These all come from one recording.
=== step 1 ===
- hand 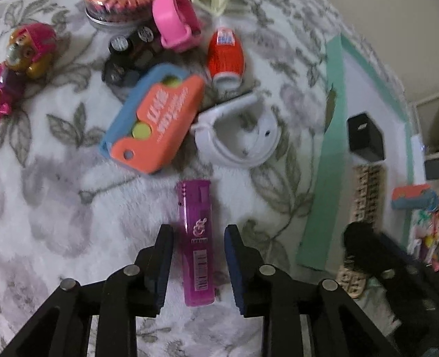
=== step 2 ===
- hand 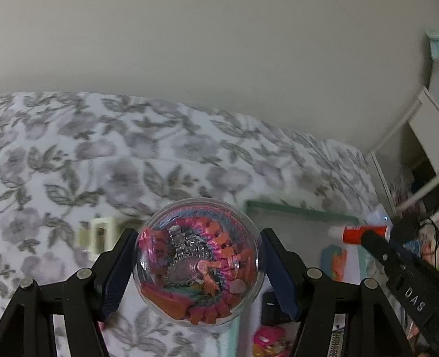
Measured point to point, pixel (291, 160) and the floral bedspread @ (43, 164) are 43.0 cm apart.
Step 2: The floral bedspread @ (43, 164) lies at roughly 24.0 cm from the camera.
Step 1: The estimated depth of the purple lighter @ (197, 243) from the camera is 11.9 cm.
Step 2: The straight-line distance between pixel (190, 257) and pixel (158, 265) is 1.6 cm.
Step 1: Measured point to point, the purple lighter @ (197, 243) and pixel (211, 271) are 2.1 cm apart.
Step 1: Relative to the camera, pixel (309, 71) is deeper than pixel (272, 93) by 2.8 cm.
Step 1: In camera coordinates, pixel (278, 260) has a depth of 15.2 cm.
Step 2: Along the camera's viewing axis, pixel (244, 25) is 28.6 cm out.
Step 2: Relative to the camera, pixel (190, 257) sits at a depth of 9.8 cm.
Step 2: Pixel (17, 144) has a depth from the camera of 23.7 cm.
